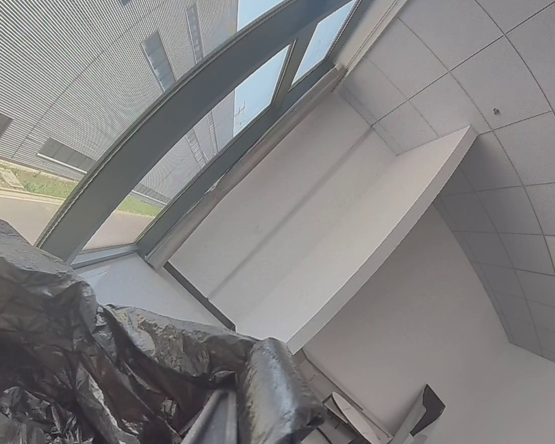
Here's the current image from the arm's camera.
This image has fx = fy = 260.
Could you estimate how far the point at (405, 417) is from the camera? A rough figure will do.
267 cm.

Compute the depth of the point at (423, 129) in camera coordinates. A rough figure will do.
228 cm.

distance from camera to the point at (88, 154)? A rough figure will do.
86 cm.

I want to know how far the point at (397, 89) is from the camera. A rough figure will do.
216 cm.

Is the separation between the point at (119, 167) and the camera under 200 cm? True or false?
True.

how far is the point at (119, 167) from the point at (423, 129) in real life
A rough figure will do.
250 cm.

